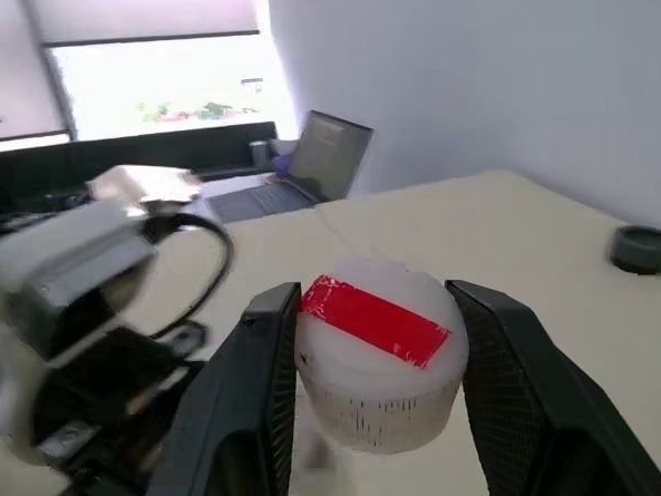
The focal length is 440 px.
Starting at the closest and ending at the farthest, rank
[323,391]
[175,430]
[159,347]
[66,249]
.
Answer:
[175,430]
[323,391]
[66,249]
[159,347]

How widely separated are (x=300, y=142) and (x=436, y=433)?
114.8 cm

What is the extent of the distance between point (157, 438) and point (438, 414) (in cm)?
15.7

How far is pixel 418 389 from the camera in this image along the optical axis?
0.078m

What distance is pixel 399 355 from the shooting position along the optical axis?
0.264 feet

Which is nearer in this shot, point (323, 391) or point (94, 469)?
point (323, 391)

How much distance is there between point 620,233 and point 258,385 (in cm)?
57.5

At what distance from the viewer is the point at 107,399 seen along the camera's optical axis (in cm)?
16.7

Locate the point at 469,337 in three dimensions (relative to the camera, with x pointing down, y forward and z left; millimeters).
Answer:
(18, 87, -28)

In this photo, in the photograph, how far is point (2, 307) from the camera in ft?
0.462

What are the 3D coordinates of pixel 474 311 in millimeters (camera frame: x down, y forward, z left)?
(13, 86, -28)

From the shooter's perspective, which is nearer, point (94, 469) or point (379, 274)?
point (379, 274)

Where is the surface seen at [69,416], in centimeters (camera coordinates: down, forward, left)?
(6.6, 16.9, 10.2)

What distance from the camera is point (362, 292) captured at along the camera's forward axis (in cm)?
9.0

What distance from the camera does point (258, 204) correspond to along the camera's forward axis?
108.6cm

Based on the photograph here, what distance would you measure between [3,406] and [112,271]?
3.17 inches

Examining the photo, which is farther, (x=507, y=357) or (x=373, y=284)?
(x=373, y=284)

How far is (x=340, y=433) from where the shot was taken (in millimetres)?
90

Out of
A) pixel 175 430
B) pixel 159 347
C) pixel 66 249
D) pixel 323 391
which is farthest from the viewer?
pixel 159 347

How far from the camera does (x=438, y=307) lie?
88 millimetres

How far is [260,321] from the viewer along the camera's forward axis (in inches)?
3.09

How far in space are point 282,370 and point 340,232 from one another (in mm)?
583
